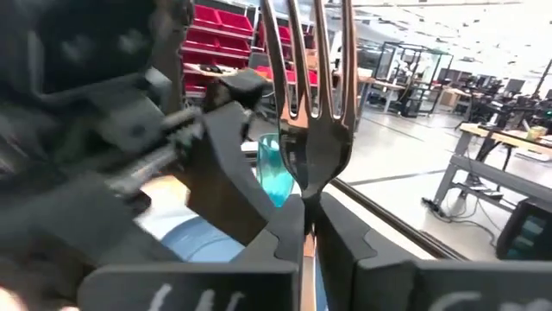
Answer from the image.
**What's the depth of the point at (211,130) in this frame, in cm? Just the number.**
12.2

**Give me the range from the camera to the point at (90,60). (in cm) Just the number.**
9.4

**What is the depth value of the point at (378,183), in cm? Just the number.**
304.3

